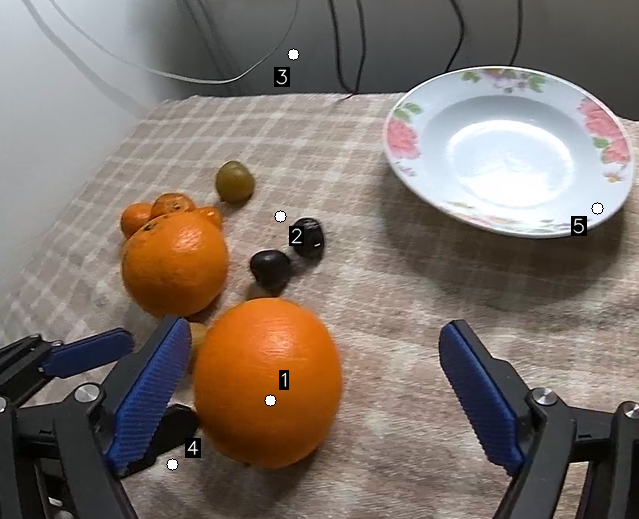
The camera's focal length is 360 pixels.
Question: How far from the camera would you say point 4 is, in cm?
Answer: It's about 16.2 centimeters away.

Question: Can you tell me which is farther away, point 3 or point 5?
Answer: That would be point 3.

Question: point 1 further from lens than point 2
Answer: No

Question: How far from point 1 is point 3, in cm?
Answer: I'd say 50.3 centimeters.

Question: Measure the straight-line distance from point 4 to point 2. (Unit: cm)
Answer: About 18.3 centimeters, straight-line.

